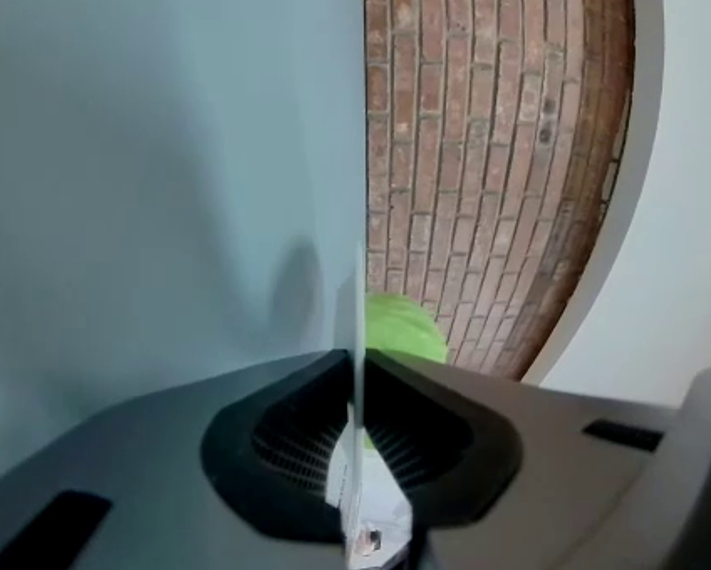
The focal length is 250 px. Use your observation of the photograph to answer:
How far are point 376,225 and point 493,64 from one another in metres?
0.474

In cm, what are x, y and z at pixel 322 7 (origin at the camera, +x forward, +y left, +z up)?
(14.3, 3.1, 24.9)

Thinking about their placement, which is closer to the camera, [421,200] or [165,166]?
[165,166]

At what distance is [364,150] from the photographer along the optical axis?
1.643 ft

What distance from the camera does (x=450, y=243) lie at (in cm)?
65.0

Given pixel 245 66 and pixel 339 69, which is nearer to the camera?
pixel 245 66

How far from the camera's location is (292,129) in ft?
0.467

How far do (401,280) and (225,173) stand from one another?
26.94 inches

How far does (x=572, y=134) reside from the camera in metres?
0.422

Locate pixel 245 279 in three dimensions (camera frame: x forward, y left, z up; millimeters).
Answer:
(116, 52, 2)

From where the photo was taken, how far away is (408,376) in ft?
0.283

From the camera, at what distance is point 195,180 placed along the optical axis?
7.3 cm

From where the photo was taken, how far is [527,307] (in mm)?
761

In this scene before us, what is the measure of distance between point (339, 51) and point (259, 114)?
22.9 centimetres

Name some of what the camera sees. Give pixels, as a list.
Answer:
- vegetable [408, 327]

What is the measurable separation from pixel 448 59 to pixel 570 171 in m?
0.416

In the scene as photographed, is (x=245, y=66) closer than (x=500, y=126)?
Yes

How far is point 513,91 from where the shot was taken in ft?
1.286
